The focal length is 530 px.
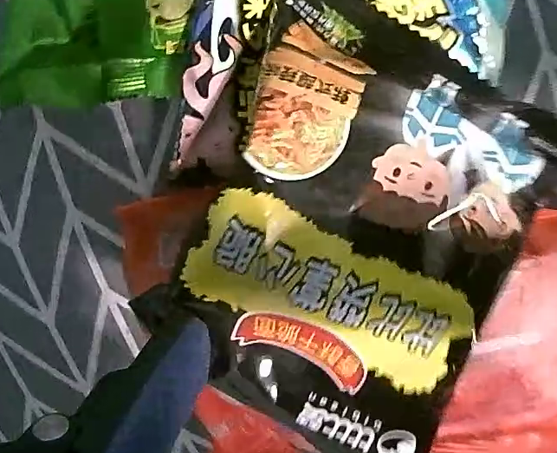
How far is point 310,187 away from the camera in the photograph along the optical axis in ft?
0.38

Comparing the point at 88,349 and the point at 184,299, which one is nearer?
the point at 184,299

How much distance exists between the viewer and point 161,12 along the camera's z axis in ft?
0.41

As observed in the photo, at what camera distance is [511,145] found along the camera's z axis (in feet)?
0.38

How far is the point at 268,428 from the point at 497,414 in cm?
7.6

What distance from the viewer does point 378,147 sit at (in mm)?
115

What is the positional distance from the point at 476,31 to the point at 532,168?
4.6cm

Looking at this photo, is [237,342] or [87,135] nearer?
[237,342]

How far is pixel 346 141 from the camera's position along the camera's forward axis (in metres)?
0.12

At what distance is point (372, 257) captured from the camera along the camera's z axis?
117mm

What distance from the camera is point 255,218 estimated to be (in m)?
0.12

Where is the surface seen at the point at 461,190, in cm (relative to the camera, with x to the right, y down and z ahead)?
(4.1, -0.8, 11.6)

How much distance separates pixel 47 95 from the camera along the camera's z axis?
145 mm

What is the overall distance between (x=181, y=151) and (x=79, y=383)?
0.347 feet

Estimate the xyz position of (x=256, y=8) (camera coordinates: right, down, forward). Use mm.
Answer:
(-7, -54, 125)

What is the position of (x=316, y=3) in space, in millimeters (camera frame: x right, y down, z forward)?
(8, -52, 118)

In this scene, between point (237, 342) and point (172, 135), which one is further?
point (172, 135)

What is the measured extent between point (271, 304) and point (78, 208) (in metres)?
0.09

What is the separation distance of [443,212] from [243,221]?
4.5cm

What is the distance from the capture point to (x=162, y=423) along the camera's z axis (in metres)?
0.09

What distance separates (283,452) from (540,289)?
0.10 metres

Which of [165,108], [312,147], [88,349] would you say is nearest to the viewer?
[312,147]

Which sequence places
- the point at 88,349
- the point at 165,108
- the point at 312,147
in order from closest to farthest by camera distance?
the point at 312,147 → the point at 165,108 → the point at 88,349
